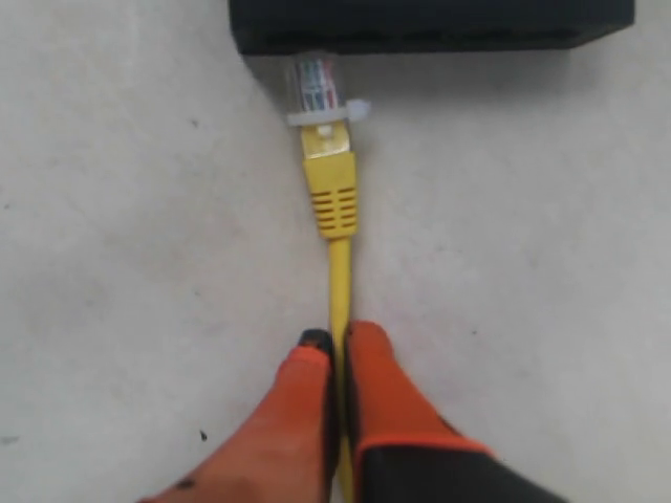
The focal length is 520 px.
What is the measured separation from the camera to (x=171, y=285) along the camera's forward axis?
126 mm

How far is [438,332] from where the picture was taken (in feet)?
0.44

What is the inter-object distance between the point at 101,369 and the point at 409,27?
10.6 centimetres

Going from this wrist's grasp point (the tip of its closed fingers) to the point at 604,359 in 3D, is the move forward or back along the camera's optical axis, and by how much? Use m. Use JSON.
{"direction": "forward", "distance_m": 0.020}

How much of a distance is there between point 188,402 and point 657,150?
0.449 ft

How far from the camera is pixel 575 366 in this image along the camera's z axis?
140 mm

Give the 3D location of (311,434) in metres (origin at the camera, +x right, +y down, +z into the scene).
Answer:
(-0.003, 0.030, 0.075)

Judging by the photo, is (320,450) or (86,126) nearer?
(320,450)

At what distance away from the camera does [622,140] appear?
0.14 meters

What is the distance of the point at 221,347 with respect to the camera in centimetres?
12.9

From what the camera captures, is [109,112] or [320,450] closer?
[320,450]

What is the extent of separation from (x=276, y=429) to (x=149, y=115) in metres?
0.08

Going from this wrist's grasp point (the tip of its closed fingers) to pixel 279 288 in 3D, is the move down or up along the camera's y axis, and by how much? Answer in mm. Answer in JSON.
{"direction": "up", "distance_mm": 19}

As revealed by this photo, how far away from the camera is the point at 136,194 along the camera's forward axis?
4.86 inches

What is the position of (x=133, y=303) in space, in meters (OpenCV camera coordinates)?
(-0.049, 0.018, 0.126)

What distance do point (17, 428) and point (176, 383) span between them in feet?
0.13

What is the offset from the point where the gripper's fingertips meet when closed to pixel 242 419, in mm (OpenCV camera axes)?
(-25, 14, 12)

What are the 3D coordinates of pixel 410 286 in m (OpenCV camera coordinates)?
(0.020, 0.014, 0.133)

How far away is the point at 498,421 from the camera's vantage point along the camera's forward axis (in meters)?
0.14

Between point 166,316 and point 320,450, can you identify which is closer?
point 320,450

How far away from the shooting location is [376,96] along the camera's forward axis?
0.13 meters

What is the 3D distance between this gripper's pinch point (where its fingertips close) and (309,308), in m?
0.02

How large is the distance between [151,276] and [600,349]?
11.8 cm

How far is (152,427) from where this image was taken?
0.425 ft

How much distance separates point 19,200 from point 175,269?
38 millimetres
